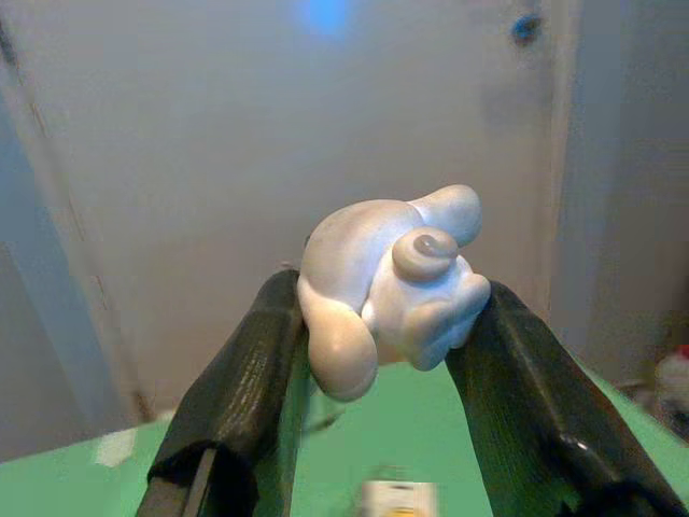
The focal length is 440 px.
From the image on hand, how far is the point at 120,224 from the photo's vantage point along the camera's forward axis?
0.82m

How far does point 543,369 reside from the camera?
6.5cm

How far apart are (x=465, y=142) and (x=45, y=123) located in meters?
0.74

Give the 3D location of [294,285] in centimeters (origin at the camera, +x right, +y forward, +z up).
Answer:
(-1.0, 8.9, -0.5)

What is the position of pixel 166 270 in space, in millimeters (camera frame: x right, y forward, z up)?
(-350, 855, -16)

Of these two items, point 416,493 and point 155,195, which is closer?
point 416,493

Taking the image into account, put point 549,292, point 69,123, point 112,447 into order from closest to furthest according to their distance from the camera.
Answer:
1. point 112,447
2. point 69,123
3. point 549,292

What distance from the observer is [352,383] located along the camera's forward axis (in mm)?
76

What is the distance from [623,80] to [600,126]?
9.1 cm

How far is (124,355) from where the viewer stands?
906 millimetres

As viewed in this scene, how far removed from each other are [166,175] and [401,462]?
0.65 meters

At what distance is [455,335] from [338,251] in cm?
2.6

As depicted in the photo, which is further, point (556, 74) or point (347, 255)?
point (556, 74)

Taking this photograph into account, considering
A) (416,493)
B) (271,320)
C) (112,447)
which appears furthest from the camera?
(112,447)

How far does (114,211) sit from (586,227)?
0.95 meters

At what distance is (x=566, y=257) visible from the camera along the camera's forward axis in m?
0.95

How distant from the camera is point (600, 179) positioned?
889 mm

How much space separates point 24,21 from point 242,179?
0.40 meters

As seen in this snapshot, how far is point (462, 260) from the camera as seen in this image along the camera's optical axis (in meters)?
0.08

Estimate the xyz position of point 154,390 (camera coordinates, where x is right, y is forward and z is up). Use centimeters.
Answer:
(-41.3, 94.8, -27.6)

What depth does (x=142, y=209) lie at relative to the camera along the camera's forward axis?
0.81m

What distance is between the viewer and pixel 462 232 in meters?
0.09
